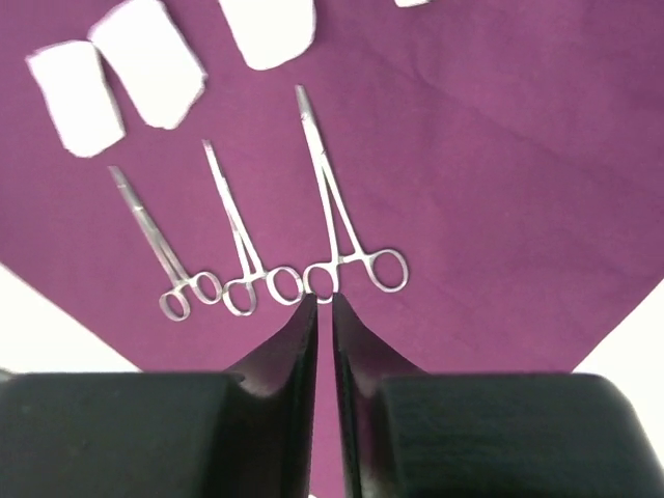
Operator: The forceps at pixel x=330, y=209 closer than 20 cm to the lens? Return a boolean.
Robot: False
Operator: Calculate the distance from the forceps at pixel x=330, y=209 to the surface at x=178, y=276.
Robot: 13.4 cm.
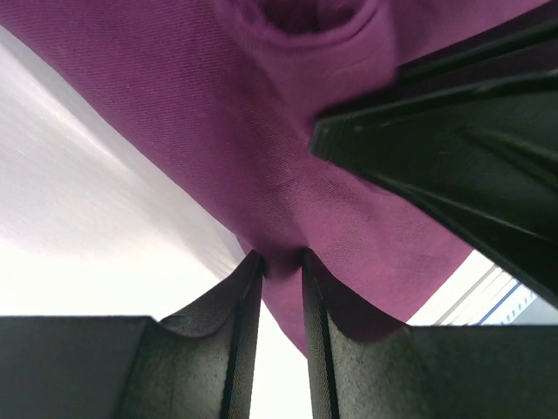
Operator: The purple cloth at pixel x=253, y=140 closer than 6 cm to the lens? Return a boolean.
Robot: False
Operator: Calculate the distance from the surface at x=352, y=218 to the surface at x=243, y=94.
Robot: 7.3 cm.
